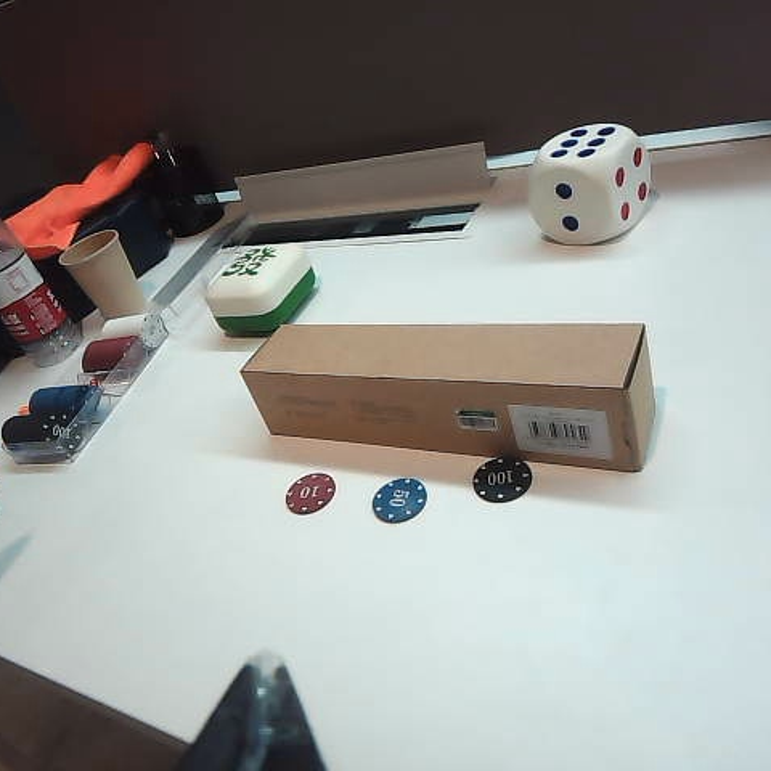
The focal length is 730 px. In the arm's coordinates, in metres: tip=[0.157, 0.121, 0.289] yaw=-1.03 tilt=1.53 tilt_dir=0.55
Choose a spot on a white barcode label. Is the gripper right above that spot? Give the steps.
White barcode label: at (545, 429)
Spot straight below the gripper: below the picture
Gap right in the picture ≈ 0.063 m
Gap up in the picture ≈ 0.311 m
Picture right, in the arm's axes = (cos(yaw), sin(yaw)) = (cos(-1.03), sin(-1.03)) = (0.515, -0.857)
Picture up, in the arm's axes = (-sin(yaw), cos(yaw)) = (0.857, 0.515)
Move = gap right * picture right + gap up * picture up = 0.063 * (0.515, -0.857) + 0.311 * (0.857, 0.515) = (0.299, 0.106) m
Goal = tip + move = (0.157, 0.121) + (0.299, 0.106) = (0.456, 0.227) m
Length of the move = sqrt(0.299^2 + 0.106^2) = 0.317 m
Lined up (within 0.02 m)? 0.317 >= 0.02, so no
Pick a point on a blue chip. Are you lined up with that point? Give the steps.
Blue chip: at (399, 498)
Spot straight below the gripper: below the picture
Gap right in the picture ≈ -0.042 m
Gap up in the picture ≈ 0.313 m
Picture right, in the arm's axes = (cos(yaw), sin(yaw)) = (cos(-1.03), sin(-1.03)) = (0.515, -0.857)
Picture up, in the arm's axes = (-sin(yaw), cos(yaw)) = (0.857, 0.515)
Move = gap right * picture right + gap up * picture up = -0.042 * (0.515, -0.857) + 0.313 * (0.857, 0.515) = (0.247, 0.197) m
Goal = tip + move = (0.157, 0.121) + (0.247, 0.197) = (0.404, 0.318) m
Length of the move = sqrt(0.247^2 + 0.197^2) = 0.316 m
Lined up (within 0.02 m)? 0.316 >= 0.02, so no
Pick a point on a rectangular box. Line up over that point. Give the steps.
Rectangular box: at (538, 392)
Spot straight below the gripper: below the picture
Gap right in the picture ≈ 0.064 m
Gap up in the picture ≈ 0.311 m
Picture right, in the arm's axes = (cos(yaw), sin(yaw)) = (cos(-1.03), sin(-1.03)) = (0.515, -0.857)
Picture up, in the arm's axes = (-sin(yaw), cos(yaw)) = (0.857, 0.515)
Move = gap right * picture right + gap up * picture up = 0.064 * (0.515, -0.857) + 0.311 * (0.857, 0.515) = (0.299, 0.105) m
Goal = tip + move = (0.157, 0.121) + (0.299, 0.105) = (0.456, 0.226) m
Length of the move = sqrt(0.299^2 + 0.105^2) = 0.317 m
Lined up to begin with (within 0.02 m)? 0.317 >= 0.02, so no
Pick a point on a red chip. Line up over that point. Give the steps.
Red chip: at (310, 493)
Spot straight below the gripper: below the picture
Gap right in the picture ≈ -0.108 m
Gap up in the picture ≈ 0.341 m
Picture right, in the arm's axes = (cos(yaw), sin(yaw)) = (cos(-1.03), sin(-1.03)) = (0.515, -0.857)
Picture up, in the arm's axes = (-sin(yaw), cos(yaw)) = (0.857, 0.515)
Move = gap right * picture right + gap up * picture up = -0.108 * (0.515, -0.857) + 0.341 * (0.857, 0.515) = (0.237, 0.268) m
Goal = tip + move = (0.157, 0.121) + (0.237, 0.268) = (0.394, 0.389) m
Length of the move = sqrt(0.237^2 + 0.268^2) = 0.358 m
Lined up to begin with (within 0.02 m)? 0.358 >= 0.02, so no
